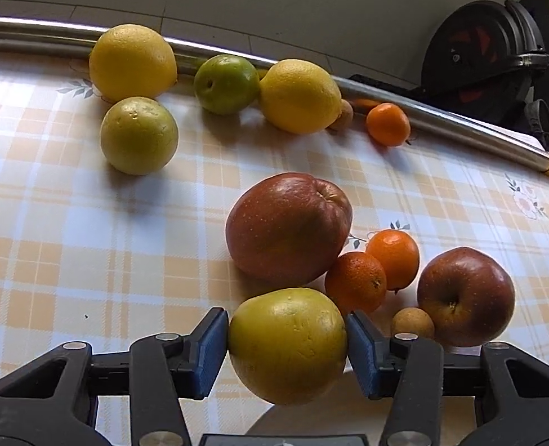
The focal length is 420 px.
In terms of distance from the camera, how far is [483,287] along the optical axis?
225 mm

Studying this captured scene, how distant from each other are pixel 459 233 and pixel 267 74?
20.6cm

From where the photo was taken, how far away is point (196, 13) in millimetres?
1251

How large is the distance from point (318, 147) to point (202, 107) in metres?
0.097

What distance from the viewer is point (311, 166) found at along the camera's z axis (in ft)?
1.039

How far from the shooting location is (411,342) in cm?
10.6

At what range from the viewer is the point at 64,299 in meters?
0.191

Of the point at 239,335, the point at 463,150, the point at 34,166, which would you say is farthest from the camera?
the point at 463,150

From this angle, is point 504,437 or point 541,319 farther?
point 541,319

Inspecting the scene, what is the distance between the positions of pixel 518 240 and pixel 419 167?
129 mm

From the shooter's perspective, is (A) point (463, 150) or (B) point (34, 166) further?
(A) point (463, 150)

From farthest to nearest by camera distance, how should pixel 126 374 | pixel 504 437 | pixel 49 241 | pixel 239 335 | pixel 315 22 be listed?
pixel 315 22, pixel 49 241, pixel 239 335, pixel 126 374, pixel 504 437

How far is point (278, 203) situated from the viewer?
0.209 m

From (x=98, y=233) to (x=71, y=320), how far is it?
5.4 centimetres

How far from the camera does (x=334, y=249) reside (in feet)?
0.727

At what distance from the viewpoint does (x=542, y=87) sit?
0.925 metres

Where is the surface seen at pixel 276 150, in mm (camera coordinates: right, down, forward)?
(1, -54, 312)

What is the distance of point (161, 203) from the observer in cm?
24.7

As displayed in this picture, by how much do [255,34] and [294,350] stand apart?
1.409 meters

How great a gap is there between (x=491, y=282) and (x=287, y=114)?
18.4 centimetres

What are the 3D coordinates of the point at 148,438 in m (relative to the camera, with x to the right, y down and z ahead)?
(-0.022, 0.038, 0.065)

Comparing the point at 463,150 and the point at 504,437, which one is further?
the point at 463,150

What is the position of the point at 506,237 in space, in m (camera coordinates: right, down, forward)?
(0.224, 0.014, 0.364)
